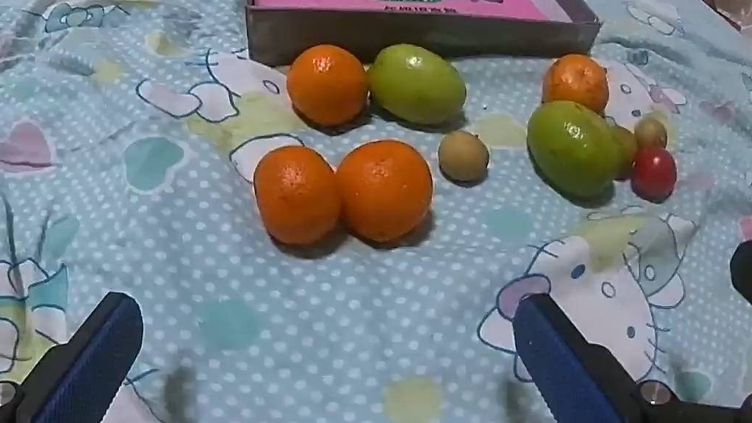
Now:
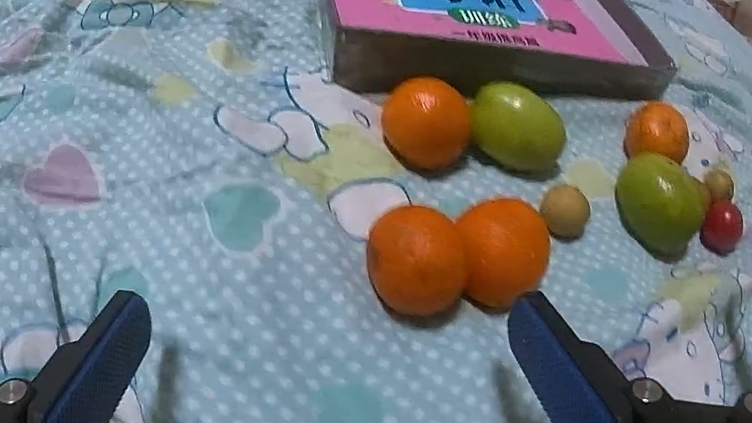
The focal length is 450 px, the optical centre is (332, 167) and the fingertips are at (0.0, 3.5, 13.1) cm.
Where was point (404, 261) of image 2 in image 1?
[273, 190]
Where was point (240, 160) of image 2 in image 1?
[151, 119]
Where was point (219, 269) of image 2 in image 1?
[129, 205]
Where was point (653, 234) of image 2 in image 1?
[566, 178]
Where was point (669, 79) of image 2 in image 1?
[594, 34]
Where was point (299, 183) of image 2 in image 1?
[202, 137]
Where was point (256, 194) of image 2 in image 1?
[163, 146]
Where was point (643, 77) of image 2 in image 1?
[564, 33]
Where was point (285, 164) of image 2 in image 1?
[193, 123]
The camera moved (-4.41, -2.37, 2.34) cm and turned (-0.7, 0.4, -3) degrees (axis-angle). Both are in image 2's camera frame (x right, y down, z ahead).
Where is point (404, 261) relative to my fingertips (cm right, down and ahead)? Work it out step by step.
Same point in image 1: (273, 190)
Lens distortion: small
With the camera's turn undone = (273, 190) rotated by (0.7, -0.4, 3) degrees = (269, 181)
Shift in x = 269 - 404 = -135 px
Pixels from centre = 269 - 332 = -63 px
Depth = (focal length · move right - pixels from centre · move ahead) / shift = (450 · (-4.41) - (-63) · 2.34) / (-135) = (-1984.5 - (-147.42)) / (-135) = -1837.08 / (-135) = 13.6 cm
Right of the camera = (x - centre x) · depth / focal length = (404 - 332) · 13.6 / 450 = 2.2 cm
Down from the camera = (y - centre y) · depth / focal length = (261 - 167) · 13.6 / 450 = 2.8 cm
From the fingertips = (right, down, depth) - fingertips = (2.2, 2.8, 13.6) - (0.0, 3.5, 13.1) = (2.2, -0.7, 0.5) cm
Would the fingertips close on that exact spot? maybe
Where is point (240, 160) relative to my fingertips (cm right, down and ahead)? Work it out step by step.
Same point in image 1: (151, 119)
Lens distortion: too large to triangulate
Depth ≈ 15.5 cm
Right of the camera = (x - centre x) · depth / focal length = (240 - 332) · 15.5 / 450 = -3.2 cm
Down from the camera = (y - centre y) · depth / focal length = (160 - 167) · 15.5 / 450 = -0.2 cm
From the fingertips = (right, down, depth) - fingertips = (-3.2, -0.2, 15.5) - (0.0, 3.5, 13.1) = (-3.2, -3.7, 2.4) cm
Would the fingertips close on that exact spot? no
